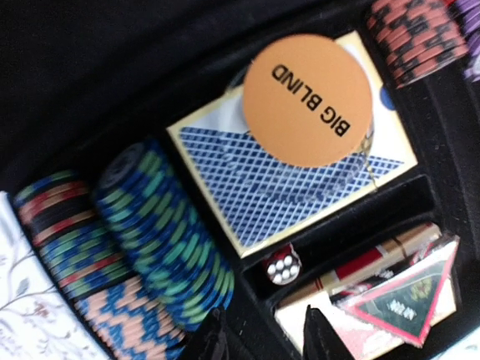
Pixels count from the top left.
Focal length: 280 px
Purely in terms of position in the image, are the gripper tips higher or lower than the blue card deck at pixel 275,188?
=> lower
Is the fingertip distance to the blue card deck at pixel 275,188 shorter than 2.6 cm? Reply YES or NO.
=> NO
